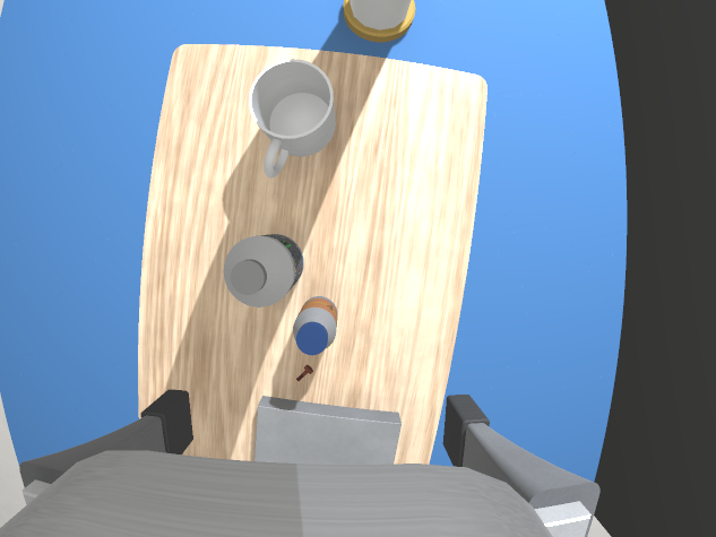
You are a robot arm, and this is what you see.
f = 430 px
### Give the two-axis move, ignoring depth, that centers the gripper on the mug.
left 55 millimeters, up 217 millimeters

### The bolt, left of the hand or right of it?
left

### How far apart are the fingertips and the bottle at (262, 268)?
247 millimeters

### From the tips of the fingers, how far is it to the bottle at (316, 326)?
267 millimeters

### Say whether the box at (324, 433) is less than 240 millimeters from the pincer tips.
no

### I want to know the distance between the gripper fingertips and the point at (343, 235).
390 millimeters

